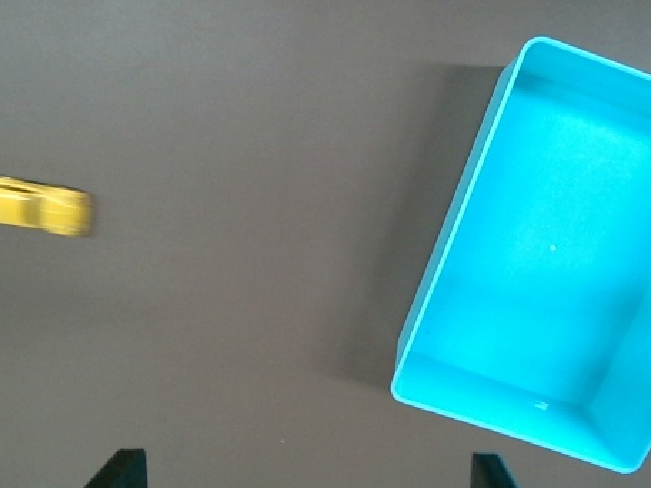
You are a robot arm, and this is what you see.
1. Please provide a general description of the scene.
The photo shows a plain grey-brown surface viewed from above. An empty bright blue rectangular container lies on the right, partly out of view, and a yellow toy car is cut off by the left edge. Two dark gripper tips are visible along the bottom edge.
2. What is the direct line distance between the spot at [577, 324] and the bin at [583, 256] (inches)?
2.9
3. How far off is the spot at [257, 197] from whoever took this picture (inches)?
22.1
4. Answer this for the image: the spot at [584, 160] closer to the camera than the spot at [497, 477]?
no
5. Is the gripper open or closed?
The gripper is open.
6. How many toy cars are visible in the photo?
There is one toy car visible.
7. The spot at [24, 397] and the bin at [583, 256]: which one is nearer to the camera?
bin at [583, 256]
